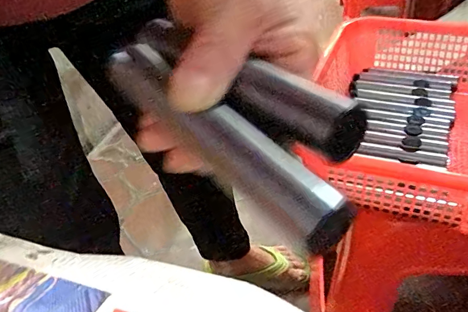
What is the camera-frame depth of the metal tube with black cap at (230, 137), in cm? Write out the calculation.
Edge pixels: (114, 53), (342, 237)
Real size parallel to the image plane ≈ 12.6 cm
Apparent size = √((342 − 114)² + (237 − 53)²) = 293 px
Focal length ≈ 410 px
Depth = focal length × real size ÷ apparent size = 410 × 12.6 ÷ 293 = 17.6 cm
